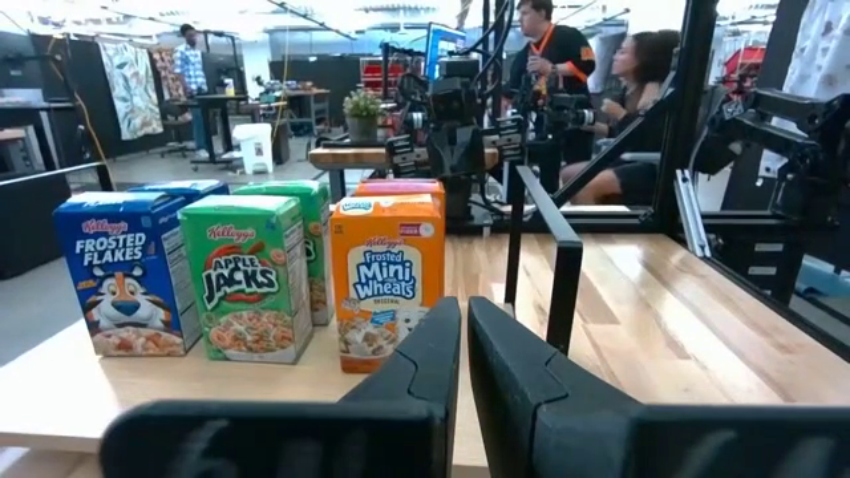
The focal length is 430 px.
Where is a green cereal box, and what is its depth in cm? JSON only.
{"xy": [243, 230], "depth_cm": 30.0}
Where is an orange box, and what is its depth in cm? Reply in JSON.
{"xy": [388, 227], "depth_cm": 28.5}
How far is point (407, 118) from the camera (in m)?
1.523
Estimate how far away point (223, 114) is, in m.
4.185
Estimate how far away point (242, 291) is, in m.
0.315
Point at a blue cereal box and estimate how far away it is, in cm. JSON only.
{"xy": [116, 226], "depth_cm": 30.6}
